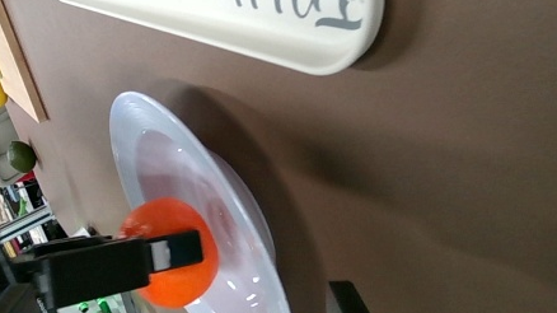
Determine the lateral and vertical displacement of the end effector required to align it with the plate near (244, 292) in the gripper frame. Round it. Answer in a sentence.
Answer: Translate 3 centimeters to the right and 9 centimeters down.
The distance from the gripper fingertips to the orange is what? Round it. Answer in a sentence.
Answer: Distance is 17 centimeters.
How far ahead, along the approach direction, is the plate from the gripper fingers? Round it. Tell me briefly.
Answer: The plate: 18 centimeters.
